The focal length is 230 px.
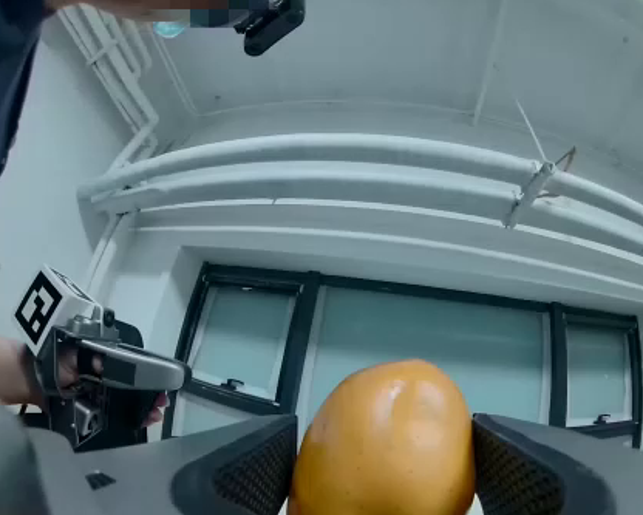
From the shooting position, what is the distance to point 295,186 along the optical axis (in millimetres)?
1250

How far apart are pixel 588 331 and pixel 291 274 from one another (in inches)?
91.22

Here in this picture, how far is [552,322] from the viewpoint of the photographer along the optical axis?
103.8 cm

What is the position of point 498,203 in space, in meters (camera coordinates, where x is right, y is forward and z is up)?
(0.818, 0.914, 0.298)

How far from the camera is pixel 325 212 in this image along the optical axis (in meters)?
1.431

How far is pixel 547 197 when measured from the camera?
0.832m

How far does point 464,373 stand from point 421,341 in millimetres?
357

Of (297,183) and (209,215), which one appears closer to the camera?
(297,183)

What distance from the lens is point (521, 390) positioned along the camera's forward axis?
3.163 ft

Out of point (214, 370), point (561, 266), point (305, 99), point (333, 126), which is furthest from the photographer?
point (305, 99)

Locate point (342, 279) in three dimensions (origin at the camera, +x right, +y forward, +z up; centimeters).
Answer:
(14.0, 161.5, -14.7)

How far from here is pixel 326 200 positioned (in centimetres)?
125.6

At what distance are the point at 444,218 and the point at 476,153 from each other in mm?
457

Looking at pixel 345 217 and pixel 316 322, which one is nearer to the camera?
pixel 345 217

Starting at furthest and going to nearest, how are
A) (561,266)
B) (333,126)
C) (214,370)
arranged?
(333,126) > (214,370) > (561,266)

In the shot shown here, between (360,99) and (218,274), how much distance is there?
1.841 m

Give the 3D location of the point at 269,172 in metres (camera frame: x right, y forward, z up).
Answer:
(-0.282, 1.280, 0.451)

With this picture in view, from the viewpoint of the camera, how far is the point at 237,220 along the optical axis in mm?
1670

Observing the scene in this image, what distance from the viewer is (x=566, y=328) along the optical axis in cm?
102.6

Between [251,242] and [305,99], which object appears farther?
[305,99]

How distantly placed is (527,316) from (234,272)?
7.310 feet

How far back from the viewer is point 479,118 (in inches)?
62.37

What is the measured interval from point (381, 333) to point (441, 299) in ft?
1.562
